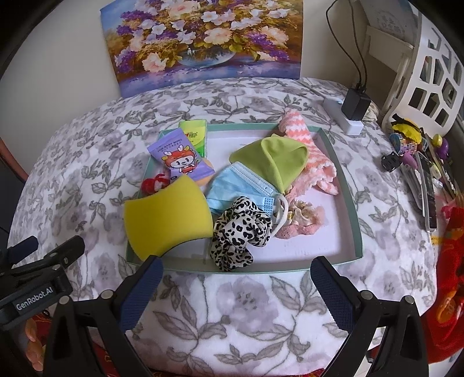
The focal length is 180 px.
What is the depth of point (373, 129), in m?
0.324
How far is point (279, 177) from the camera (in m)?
0.204
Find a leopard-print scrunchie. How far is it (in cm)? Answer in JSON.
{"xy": [242, 224], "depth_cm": 16.5}
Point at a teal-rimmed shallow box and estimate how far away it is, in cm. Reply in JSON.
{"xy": [339, 240], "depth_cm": 20.9}
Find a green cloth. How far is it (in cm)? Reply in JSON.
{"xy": [277, 159], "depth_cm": 21.0}
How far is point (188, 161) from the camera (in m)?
0.225
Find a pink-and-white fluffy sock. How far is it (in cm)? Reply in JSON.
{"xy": [319, 172], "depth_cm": 21.3}
